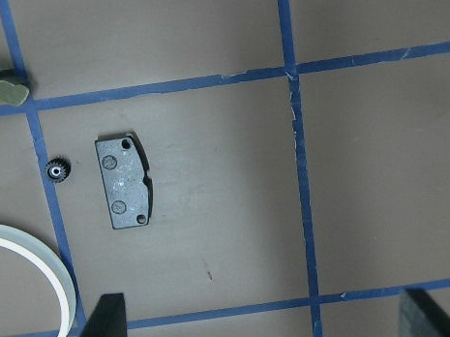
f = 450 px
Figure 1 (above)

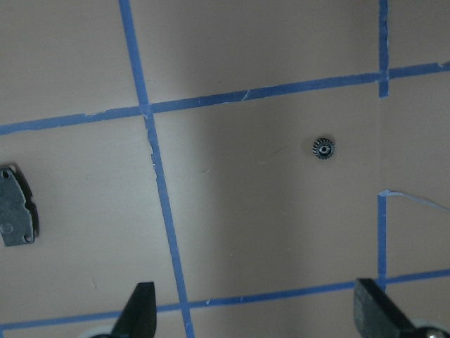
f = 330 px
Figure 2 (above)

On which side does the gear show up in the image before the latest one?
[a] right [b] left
[b]

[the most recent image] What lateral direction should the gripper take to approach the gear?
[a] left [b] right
[b]

